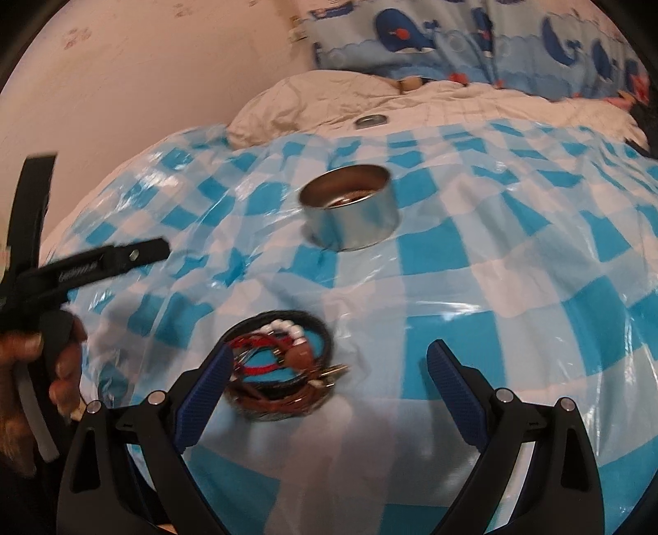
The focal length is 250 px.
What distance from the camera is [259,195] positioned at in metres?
0.33

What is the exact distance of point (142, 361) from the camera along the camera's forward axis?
0.580 feet

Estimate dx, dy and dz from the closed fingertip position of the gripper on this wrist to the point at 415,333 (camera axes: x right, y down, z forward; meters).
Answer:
(0.047, -0.004, 0.007)

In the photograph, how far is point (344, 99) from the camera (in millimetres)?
796

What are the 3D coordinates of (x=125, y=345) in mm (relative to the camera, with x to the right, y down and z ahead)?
(-238, 81, 216)

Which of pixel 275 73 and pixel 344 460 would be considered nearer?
pixel 344 460

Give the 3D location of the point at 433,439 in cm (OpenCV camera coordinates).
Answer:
(4.9, 7.8, 9.5)

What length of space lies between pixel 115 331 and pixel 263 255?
0.22 meters

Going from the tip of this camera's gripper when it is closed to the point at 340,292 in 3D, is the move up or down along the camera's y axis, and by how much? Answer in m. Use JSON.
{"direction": "up", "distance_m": 0.024}

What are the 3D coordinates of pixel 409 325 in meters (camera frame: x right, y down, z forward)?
(0.046, 0.029, 0.141)

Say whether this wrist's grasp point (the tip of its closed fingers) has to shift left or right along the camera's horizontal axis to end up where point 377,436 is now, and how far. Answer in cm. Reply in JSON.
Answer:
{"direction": "right", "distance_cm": 2.2}

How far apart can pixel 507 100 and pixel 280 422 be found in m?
0.92

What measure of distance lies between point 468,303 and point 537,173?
23.7 centimetres

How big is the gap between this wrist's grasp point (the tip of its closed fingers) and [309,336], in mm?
46

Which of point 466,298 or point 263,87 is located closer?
point 466,298

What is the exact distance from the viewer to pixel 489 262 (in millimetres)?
169

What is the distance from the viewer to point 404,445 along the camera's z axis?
3.86 inches

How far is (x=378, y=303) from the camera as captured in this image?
16.4 centimetres

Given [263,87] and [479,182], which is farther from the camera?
[263,87]

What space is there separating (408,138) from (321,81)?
0.69m

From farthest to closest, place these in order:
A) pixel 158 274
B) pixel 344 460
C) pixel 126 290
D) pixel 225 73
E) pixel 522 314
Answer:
pixel 225 73 → pixel 158 274 → pixel 126 290 → pixel 522 314 → pixel 344 460

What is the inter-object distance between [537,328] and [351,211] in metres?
0.17

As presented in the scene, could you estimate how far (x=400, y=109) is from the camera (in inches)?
25.61

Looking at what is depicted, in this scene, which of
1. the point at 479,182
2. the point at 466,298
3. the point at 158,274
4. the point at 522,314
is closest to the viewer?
the point at 522,314

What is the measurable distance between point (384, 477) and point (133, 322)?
0.31 meters

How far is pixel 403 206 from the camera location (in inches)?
10.49

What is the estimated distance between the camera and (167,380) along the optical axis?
16.5 cm
